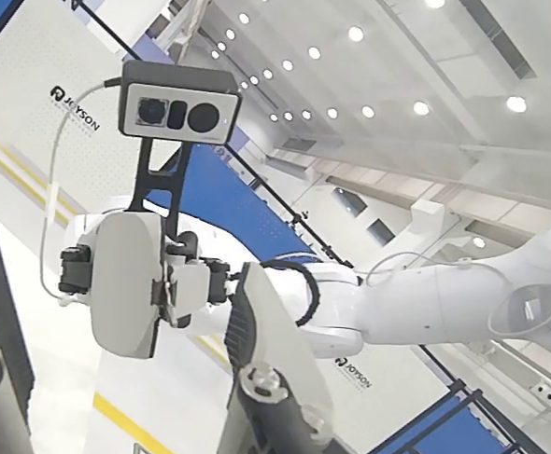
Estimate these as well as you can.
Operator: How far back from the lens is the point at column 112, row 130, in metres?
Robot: The camera is separated from the point at column 112, row 130 by 3.117 m.
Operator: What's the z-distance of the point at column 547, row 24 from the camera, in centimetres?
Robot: The range from the camera to the point at column 547, row 24 is 508.3 cm.
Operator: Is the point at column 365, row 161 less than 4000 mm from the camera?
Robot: no
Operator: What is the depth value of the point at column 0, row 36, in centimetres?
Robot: From the viewpoint of this photo, the point at column 0, row 36 is 275.9 cm away.
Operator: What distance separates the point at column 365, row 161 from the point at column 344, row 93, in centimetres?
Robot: Straight-line distance, the point at column 365, row 161 to the point at column 344, row 93: 113.7 cm.
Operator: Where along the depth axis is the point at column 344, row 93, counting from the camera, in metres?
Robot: Relative to the camera, the point at column 344, row 93 sits at a depth of 7.961 m.
